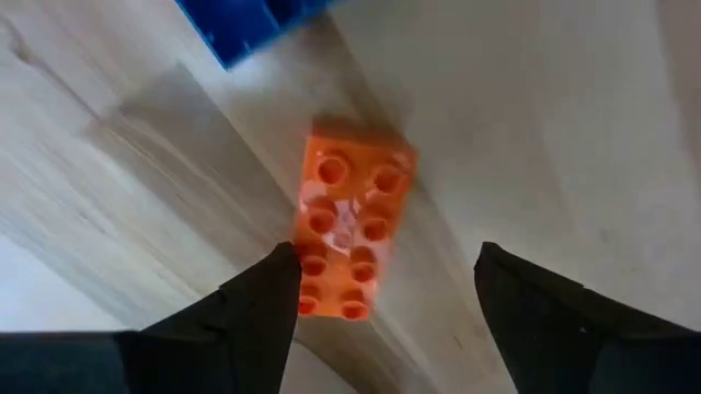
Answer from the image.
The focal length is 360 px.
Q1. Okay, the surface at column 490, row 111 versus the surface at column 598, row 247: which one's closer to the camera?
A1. That would be the surface at column 490, row 111.

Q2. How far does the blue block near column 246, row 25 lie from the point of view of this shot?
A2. Roughly 3.1 inches from the viewpoint.

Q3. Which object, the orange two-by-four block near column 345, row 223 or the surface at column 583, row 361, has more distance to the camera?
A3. Looks like the orange two-by-four block near column 345, row 223.

